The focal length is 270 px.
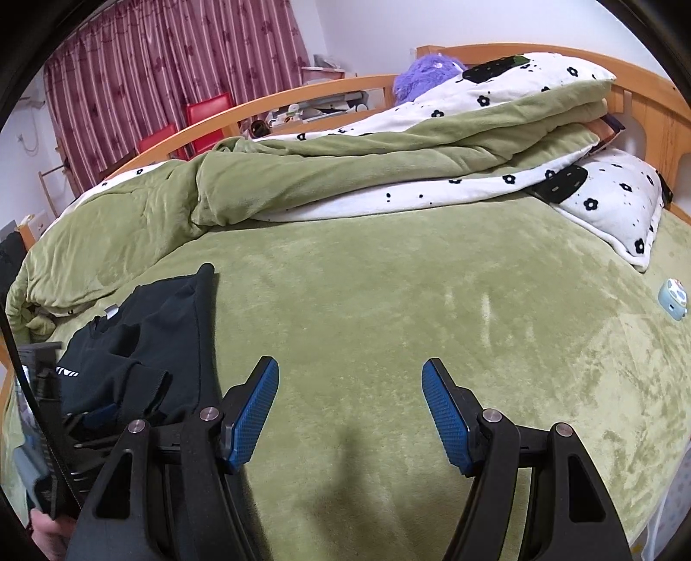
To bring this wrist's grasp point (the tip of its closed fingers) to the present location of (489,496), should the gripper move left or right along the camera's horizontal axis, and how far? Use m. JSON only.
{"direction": "right", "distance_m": 0.032}

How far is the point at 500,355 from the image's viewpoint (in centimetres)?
20.0

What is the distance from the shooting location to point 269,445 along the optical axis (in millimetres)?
181

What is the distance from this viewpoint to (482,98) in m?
0.35

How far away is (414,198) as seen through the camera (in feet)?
1.33

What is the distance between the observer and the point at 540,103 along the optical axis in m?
0.29

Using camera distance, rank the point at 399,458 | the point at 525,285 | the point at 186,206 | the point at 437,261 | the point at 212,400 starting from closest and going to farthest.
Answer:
the point at 399,458 < the point at 212,400 < the point at 525,285 < the point at 437,261 < the point at 186,206

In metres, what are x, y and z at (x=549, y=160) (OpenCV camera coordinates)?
(0.383, -0.257, 0.357)

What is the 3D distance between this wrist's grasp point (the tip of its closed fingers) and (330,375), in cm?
9.9

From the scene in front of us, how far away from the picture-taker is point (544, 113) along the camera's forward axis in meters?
0.30

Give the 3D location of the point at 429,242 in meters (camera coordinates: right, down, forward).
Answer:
(0.103, -0.068, 0.336)

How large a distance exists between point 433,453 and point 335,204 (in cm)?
38.6

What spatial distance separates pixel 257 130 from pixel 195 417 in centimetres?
182.5

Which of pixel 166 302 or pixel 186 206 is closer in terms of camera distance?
pixel 166 302

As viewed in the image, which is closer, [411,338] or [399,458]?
[399,458]

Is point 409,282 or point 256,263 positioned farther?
point 256,263

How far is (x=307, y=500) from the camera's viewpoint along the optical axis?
144mm

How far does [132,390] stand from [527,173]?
691 millimetres

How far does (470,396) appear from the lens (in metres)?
0.09

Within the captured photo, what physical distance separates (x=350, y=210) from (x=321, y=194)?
2.19 inches

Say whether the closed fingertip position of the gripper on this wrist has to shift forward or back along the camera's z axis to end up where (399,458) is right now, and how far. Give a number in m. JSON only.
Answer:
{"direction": "forward", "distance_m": 0.030}

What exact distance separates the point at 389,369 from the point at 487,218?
292mm

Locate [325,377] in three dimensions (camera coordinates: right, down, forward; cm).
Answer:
(-2.2, 7.1, 22.1)

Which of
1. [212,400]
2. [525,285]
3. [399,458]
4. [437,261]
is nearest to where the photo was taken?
[399,458]

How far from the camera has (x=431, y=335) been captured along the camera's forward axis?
0.23 metres

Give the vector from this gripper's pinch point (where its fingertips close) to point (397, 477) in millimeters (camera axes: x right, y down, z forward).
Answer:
(31, 89, 20)

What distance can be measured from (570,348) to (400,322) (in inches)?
6.77
